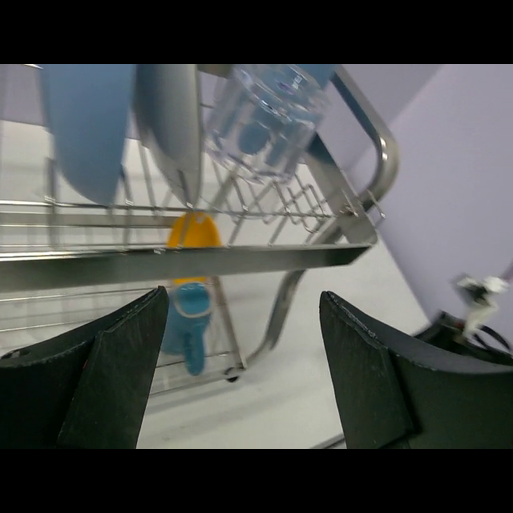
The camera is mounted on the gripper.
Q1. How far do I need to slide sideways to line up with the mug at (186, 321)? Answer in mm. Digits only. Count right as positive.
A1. -80

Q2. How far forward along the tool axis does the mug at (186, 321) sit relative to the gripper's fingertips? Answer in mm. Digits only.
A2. 102

